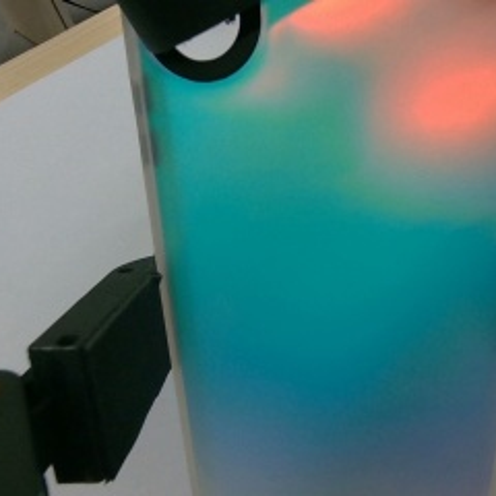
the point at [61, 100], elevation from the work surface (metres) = 0.000
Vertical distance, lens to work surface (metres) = 0.188
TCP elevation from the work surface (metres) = 0.091
